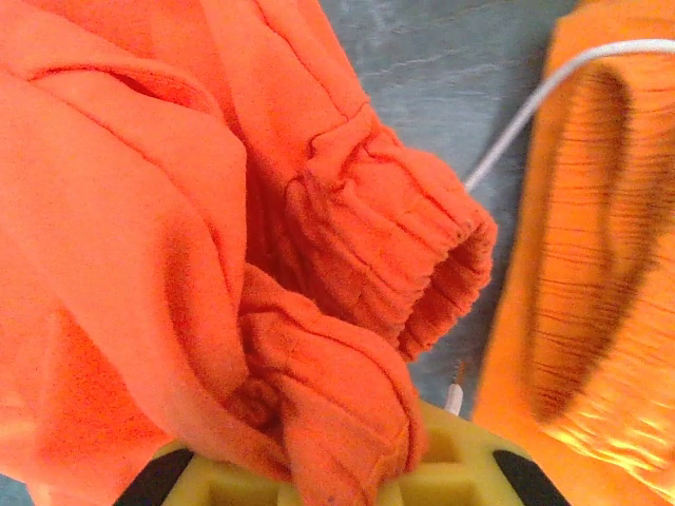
1. What's the distance from my viewpoint to the surface at (615, 433)? Tell me briefly.
Roughly 155 mm from the viewpoint.
2. What's the distance from my viewpoint to the surface at (177, 423)? Tell me briefly.
Roughly 60 mm from the viewpoint.
3. What's the distance from my viewpoint to the surface at (494, 423)? Tell me briefly.
Roughly 192 mm from the viewpoint.
4. What's the distance from my viewpoint to the surface at (489, 152)? Tell me briefly.
Roughly 227 mm from the viewpoint.
5. What's the distance from my viewpoint to the surface at (645, 375)? Tell me briefly.
Roughly 151 mm from the viewpoint.
6. What's the distance from my viewpoint to the surface at (531, 358)? Tell me briefly.
Roughly 193 mm from the viewpoint.
7. Guess how far the surface at (232, 316) is from the lens. Tell me briefly.
Depth: 67 mm.
